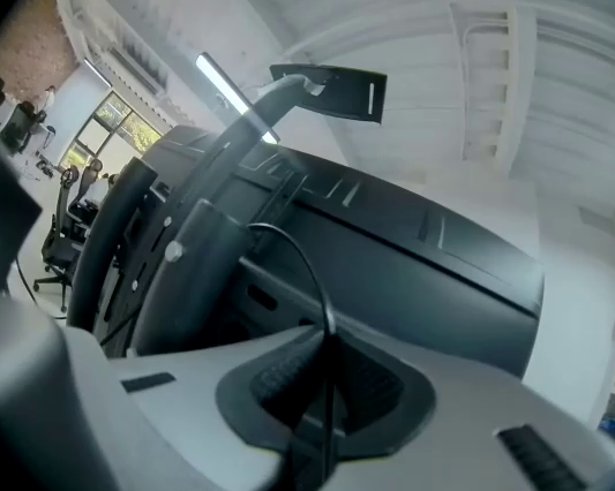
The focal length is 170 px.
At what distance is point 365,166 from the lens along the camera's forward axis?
1.95 meters

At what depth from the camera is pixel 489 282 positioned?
178mm

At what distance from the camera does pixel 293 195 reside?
0.778ft

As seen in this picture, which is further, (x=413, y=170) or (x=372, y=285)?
(x=413, y=170)

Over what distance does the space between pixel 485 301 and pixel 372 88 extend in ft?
1.33

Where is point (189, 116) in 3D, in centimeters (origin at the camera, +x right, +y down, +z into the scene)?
(-245.6, -251.1, 270.5)

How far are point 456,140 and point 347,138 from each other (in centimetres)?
111.6

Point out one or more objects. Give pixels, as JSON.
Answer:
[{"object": "thin black cable", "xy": [306, 264]}]

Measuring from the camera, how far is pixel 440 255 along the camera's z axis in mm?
208

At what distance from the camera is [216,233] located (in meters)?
0.12

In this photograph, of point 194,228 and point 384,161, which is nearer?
point 194,228

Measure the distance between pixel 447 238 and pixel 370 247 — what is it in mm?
131

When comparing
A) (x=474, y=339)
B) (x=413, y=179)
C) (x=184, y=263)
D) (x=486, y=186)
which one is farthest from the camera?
(x=413, y=179)

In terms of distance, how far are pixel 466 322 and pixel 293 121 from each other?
2.31 meters

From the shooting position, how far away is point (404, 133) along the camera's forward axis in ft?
4.19

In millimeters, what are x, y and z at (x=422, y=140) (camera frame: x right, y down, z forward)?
(1037, -971, 1222)

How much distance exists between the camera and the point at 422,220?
0.784 ft

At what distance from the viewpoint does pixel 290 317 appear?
133mm
